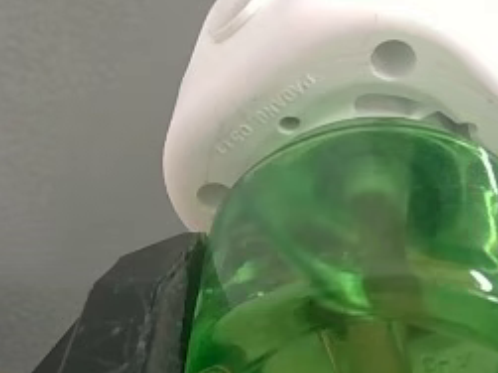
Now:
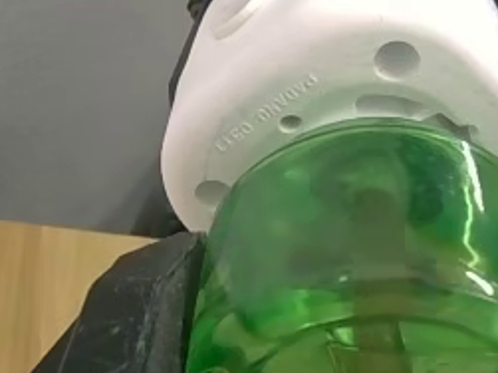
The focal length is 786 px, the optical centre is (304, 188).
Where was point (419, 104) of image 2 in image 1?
moved
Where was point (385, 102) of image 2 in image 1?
moved
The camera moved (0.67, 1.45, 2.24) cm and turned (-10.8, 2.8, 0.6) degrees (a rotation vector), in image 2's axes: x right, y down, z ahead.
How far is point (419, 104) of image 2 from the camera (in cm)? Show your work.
In image 1: it moved, so can't triangulate
Depth: about 9.6 cm
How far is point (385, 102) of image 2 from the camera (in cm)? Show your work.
In image 1: it moved, so can't triangulate
Depth: about 9.6 cm
